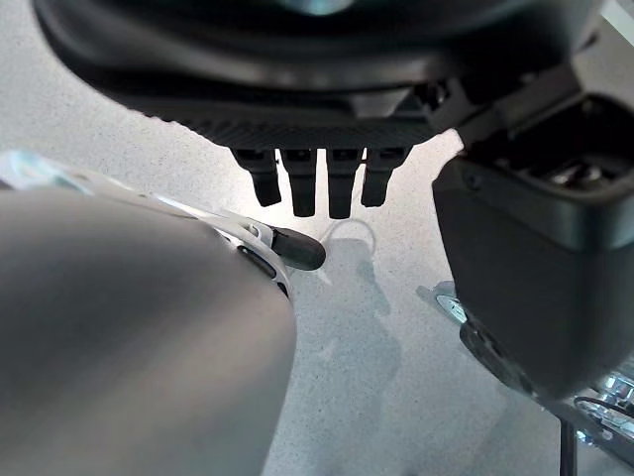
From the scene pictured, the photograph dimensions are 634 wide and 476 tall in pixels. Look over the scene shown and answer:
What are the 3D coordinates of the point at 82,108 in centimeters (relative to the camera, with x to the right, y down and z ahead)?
(-46.7, -26.2, 55.8)

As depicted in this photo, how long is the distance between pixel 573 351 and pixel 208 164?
24.29 inches

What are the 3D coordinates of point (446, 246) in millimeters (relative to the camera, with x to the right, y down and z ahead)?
(30, -1, 81)

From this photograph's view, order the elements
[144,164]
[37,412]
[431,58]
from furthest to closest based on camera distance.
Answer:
[144,164] → [37,412] → [431,58]

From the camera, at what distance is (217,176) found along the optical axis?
1.894 ft

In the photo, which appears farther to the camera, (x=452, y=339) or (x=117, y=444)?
(x=452, y=339)

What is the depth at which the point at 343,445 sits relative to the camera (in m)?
0.613

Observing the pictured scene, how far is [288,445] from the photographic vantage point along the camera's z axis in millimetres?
600

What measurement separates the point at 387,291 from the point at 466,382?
255 mm

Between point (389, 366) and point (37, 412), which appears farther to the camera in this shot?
point (389, 366)

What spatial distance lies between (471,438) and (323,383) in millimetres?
335

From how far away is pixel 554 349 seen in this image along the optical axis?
0.202 ft

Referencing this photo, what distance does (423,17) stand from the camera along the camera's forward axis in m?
0.043

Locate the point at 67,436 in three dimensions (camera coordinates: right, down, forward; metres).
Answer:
(-0.090, 0.063, 0.100)

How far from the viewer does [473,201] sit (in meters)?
0.064

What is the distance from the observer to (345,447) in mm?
613

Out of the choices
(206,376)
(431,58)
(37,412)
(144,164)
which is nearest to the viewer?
(431,58)

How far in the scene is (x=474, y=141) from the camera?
2.34 inches

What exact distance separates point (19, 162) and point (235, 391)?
0.439 feet

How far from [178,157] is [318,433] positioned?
60.8cm

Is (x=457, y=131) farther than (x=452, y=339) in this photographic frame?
No

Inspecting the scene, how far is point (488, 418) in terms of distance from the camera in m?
0.639

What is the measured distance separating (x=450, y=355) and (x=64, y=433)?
64.7 centimetres
